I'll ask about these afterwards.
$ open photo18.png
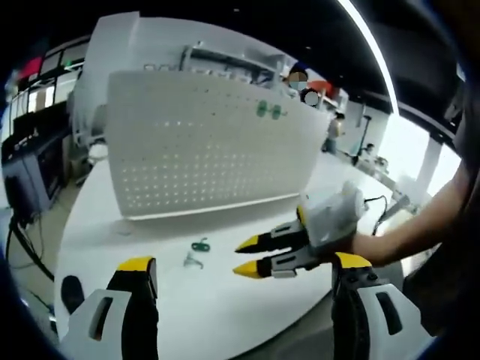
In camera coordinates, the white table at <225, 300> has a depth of 9.7 inches.
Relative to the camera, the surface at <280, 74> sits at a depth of 87.4 inches.
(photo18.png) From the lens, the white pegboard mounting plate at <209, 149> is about 14.9 inches away.
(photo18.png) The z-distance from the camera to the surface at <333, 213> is 5.3 inches.
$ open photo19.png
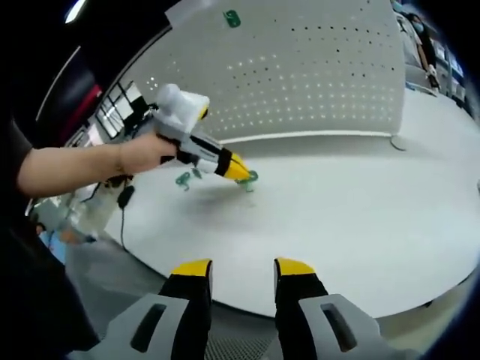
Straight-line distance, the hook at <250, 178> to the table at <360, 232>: 8.1 inches.
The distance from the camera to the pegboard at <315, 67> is 8.9 inches.
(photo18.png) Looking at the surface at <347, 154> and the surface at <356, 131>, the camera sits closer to the surface at <347, 154>.
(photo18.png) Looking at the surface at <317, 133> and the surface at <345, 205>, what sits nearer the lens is the surface at <345, 205>.
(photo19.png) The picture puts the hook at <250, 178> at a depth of 11.2 inches.
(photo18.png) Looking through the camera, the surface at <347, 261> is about 3.2 inches away.
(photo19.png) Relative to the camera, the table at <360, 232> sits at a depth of 6.9 inches.
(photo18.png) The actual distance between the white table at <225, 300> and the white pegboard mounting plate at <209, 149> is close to 13.3 inches.
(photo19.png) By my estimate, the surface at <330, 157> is 11.2 inches from the camera.
